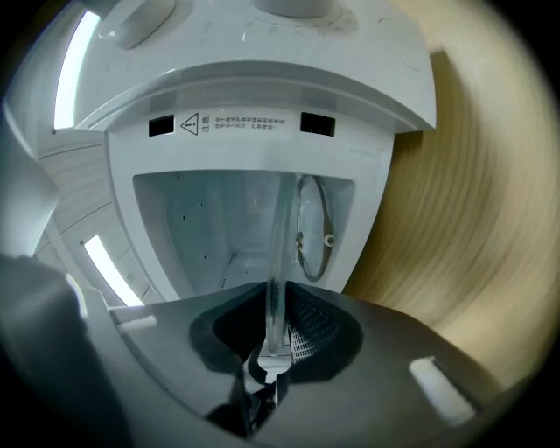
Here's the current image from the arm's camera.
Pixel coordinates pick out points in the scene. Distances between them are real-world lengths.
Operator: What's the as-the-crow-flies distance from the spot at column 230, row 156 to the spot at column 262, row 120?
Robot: ~2.7 centimetres.
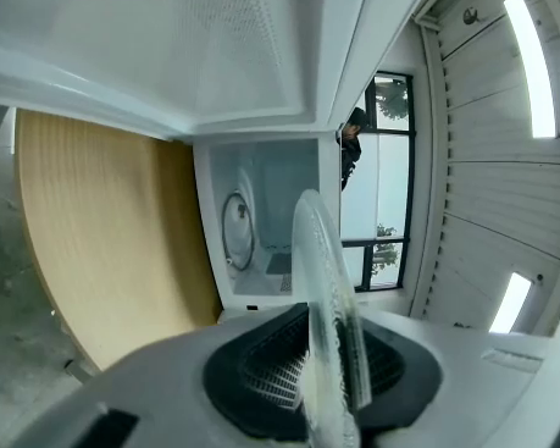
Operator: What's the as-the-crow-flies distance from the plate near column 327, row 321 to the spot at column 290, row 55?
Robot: ~16.9 centimetres.
